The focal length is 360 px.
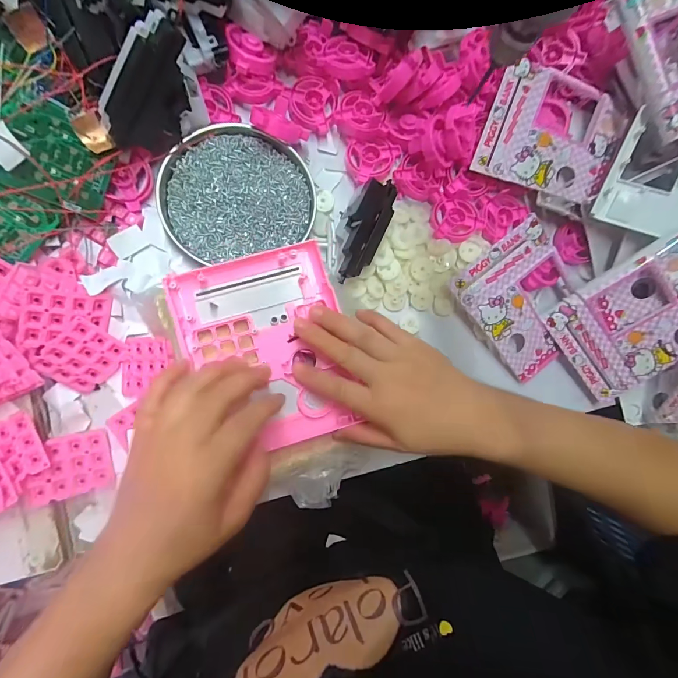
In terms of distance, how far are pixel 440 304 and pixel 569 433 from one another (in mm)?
163

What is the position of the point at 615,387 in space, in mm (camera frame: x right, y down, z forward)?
(293, 51, 380)

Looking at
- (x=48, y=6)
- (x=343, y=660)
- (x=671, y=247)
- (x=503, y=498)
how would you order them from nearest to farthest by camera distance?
(x=343, y=660) → (x=48, y=6) → (x=671, y=247) → (x=503, y=498)

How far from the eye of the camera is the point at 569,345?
0.375m

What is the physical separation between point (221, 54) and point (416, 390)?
1.096 ft

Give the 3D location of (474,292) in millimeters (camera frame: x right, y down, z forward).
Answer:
(135, -47, 357)

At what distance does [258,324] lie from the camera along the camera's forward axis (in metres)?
0.315

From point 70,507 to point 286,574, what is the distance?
220mm

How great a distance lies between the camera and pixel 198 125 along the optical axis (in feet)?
1.033

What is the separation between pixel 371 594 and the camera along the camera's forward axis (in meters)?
0.228

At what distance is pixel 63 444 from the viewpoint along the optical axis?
0.995 feet

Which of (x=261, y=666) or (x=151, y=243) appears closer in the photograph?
(x=261, y=666)

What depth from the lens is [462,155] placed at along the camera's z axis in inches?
14.46

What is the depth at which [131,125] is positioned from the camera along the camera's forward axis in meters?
0.286

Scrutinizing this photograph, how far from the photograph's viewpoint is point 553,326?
0.371 m

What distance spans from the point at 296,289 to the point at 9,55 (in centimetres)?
26.5

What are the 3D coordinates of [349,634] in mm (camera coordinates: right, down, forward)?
(6, 174, 212)

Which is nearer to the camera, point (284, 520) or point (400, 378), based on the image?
point (400, 378)

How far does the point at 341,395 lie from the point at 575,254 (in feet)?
1.023

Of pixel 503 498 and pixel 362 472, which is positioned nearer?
pixel 362 472

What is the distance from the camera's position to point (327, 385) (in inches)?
11.62

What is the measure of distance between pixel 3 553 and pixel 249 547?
210 mm

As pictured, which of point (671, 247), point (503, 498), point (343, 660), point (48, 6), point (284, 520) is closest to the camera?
point (343, 660)
